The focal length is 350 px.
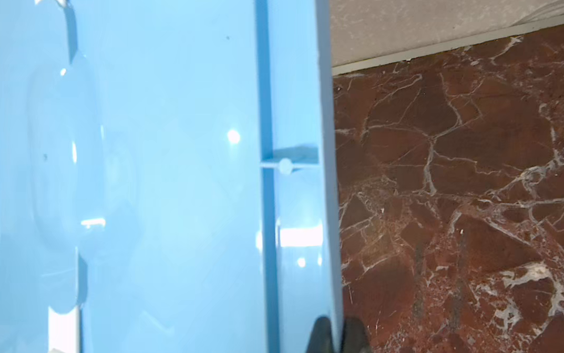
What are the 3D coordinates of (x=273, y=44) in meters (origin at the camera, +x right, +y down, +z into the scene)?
(-0.002, -0.034, 0.097)

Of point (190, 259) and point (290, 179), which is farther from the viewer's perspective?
point (190, 259)

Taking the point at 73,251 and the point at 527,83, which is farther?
the point at 527,83

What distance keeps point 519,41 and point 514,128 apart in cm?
14.7

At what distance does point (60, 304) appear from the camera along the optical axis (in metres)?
0.170

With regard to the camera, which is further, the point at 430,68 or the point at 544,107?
the point at 430,68

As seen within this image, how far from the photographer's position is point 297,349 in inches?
4.09

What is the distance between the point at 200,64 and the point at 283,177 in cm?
4.7

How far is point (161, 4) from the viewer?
0.124m

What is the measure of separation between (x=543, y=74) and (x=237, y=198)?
53.1 centimetres

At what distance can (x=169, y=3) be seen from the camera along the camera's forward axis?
4.80 inches

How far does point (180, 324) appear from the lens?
0.134 meters

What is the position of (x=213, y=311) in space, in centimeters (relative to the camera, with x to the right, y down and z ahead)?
(-2.1, 4.0, 12.5)

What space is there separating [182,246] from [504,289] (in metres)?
0.394

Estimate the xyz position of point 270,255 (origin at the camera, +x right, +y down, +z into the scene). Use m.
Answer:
(-0.002, 0.020, 0.104)

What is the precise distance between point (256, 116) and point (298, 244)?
3.5 centimetres

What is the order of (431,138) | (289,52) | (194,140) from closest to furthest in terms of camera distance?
1. (289,52)
2. (194,140)
3. (431,138)

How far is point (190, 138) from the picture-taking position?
0.123 metres

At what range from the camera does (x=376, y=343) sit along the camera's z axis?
42.4cm

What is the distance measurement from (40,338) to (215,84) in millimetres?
138

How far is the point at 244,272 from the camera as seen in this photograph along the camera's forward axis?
0.381ft

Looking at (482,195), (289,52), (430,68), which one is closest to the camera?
(289,52)

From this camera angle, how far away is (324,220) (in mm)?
86
